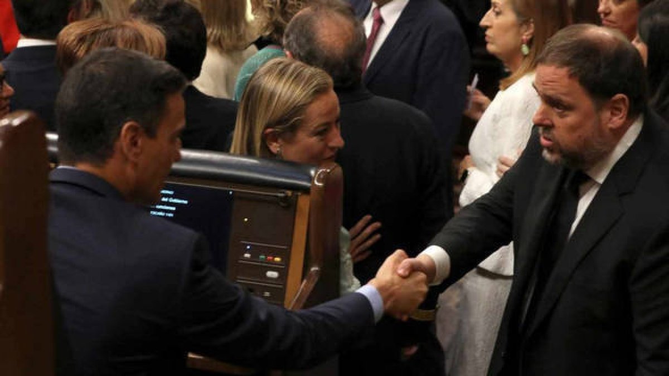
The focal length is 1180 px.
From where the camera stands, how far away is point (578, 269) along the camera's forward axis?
10.1 ft

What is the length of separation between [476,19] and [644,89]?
380 cm

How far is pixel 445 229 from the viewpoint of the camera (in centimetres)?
360

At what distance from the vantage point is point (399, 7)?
521 centimetres

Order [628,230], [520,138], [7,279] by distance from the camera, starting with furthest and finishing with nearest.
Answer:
[520,138] > [628,230] > [7,279]

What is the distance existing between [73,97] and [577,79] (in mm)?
1333

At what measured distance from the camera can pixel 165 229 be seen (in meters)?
2.43

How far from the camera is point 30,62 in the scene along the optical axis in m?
4.32

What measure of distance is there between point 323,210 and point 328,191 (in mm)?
49

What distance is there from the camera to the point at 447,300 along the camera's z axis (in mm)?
4613

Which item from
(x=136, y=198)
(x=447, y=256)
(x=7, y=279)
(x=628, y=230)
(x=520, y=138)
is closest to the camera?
(x=7, y=279)

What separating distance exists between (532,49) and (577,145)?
139 centimetres

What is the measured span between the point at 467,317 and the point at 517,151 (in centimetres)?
69

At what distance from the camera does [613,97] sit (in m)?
3.08

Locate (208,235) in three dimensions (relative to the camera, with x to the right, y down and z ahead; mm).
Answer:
(-332, 126, 3113)

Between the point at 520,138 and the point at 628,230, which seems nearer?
the point at 628,230

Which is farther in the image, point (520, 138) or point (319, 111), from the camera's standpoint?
point (520, 138)

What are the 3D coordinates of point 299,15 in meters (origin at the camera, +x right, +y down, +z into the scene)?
(-0.12, -0.59, 4.05)

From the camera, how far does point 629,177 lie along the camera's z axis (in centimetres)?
307

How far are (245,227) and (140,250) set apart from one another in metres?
0.69

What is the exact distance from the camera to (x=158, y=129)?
2531mm

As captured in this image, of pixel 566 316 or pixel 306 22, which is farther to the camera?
pixel 306 22

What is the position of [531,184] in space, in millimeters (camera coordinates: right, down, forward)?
(563, -10, 3393)
